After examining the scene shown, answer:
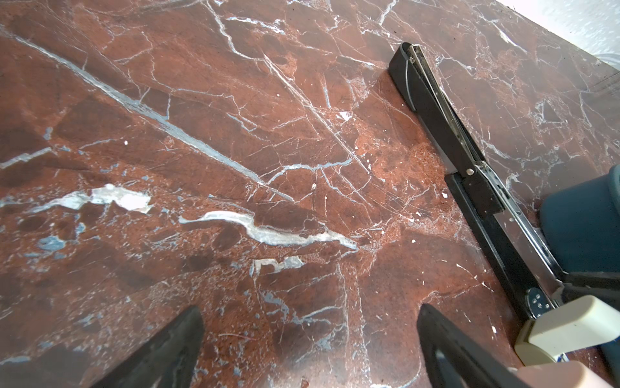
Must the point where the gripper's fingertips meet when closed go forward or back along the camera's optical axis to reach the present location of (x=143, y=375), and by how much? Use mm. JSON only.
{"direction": "back", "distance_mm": 30}

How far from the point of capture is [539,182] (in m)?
0.275

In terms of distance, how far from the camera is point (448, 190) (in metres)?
0.223

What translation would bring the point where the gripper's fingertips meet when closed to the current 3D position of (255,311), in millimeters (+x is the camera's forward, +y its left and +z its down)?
(44, 33, 19)

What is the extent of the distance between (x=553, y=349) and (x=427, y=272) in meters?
0.097

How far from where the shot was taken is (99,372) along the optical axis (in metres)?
0.109

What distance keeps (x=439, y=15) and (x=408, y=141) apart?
24.9cm

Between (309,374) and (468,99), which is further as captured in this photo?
(468,99)

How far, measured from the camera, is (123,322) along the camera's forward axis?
11.7cm

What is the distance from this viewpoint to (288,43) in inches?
8.59

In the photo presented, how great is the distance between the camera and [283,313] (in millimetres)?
142

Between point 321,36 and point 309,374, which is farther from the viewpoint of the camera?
point 321,36

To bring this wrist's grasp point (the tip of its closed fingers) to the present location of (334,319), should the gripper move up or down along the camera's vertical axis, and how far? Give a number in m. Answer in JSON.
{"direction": "down", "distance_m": 0.031}

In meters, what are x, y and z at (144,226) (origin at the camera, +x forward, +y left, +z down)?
(0.134, 0.101, 0.020)

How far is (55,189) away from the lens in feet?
0.414

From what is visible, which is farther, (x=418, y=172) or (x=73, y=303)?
(x=418, y=172)

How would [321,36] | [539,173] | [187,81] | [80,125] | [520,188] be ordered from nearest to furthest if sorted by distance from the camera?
1. [80,125]
2. [187,81]
3. [321,36]
4. [520,188]
5. [539,173]

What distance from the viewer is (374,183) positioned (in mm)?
197

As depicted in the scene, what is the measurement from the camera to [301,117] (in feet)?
0.640

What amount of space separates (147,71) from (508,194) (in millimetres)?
325

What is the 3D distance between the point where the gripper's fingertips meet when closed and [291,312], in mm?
56

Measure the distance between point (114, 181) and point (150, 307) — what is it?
0.248 ft

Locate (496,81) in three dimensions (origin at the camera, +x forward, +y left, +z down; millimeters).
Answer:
(323, -278, -154)

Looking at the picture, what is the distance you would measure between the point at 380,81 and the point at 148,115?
0.729ft

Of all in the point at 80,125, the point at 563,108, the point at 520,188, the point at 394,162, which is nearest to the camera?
the point at 80,125

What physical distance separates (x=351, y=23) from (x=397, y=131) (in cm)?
13.9

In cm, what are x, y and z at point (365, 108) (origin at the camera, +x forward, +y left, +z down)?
(22.3, -5.8, -8.1)
